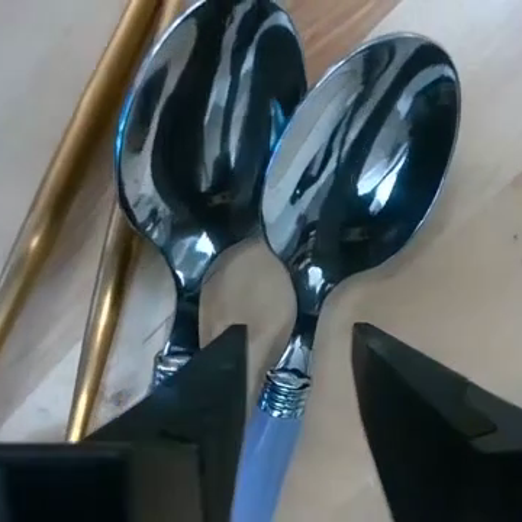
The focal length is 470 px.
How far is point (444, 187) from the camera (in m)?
0.095
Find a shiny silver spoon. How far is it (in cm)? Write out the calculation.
Position in the image: (221, 79)
Endpoints: (118, 159), (256, 207)
Apparent size = sqrt((256 - 118)^2 + (207 - 159)^2) = 146 px
Real size ≈ 2.6 cm
Depth = focal length * real size / apparent size = 470 * 2.6 / 146 = 8.4 cm
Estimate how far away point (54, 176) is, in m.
0.091
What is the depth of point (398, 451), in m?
0.080
